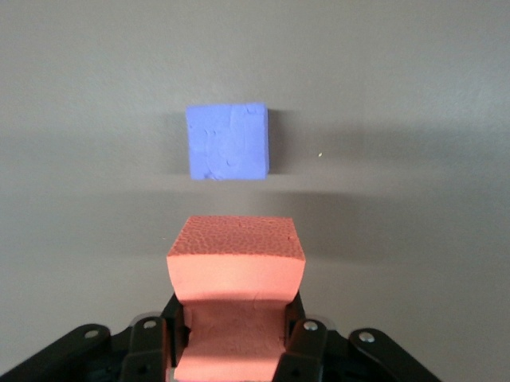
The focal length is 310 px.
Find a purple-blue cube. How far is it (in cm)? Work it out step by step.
Location: (227, 134)
Opposite edges: (189, 143), (268, 141)
Size in the image = √((268 − 189)² + (143 − 141)²) = 79 px
Real size ≈ 6.2 cm
Distance from the camera = focal length × real size ÷ size in the image = 310 × 6.2 ÷ 79 = 24.3 cm
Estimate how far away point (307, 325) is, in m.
0.116
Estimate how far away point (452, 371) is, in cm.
33.2
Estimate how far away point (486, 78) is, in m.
0.268
